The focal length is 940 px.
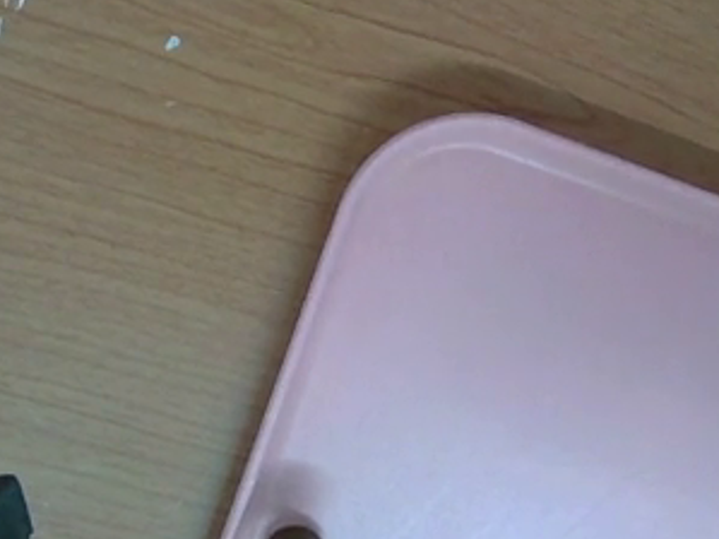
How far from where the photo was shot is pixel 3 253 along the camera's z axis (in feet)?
0.788

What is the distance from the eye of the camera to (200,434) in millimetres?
256

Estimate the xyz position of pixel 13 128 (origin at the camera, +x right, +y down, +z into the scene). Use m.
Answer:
(-0.083, -0.034, 0.233)

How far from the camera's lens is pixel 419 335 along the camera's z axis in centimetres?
25.0

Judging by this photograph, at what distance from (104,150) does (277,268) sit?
0.169 ft

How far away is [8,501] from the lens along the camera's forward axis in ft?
0.324

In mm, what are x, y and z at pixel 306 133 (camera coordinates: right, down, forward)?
(-13, -34, 237)

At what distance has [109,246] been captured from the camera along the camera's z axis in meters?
0.241

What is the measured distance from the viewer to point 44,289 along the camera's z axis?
0.243m

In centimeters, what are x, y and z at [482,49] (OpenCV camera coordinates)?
(3.1, -5.6, 23.5)

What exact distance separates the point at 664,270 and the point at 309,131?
0.103 m

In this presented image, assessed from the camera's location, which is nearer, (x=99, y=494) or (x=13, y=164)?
(x=13, y=164)

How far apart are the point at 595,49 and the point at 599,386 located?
0.301ft

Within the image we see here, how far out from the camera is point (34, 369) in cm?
24.8

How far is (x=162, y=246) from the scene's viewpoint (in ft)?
0.795

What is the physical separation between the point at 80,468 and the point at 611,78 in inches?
6.75

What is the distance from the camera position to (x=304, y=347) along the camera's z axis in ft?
0.809

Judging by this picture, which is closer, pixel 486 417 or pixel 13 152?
pixel 13 152

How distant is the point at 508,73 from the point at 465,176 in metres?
0.029

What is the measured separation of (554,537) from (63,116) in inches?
6.83
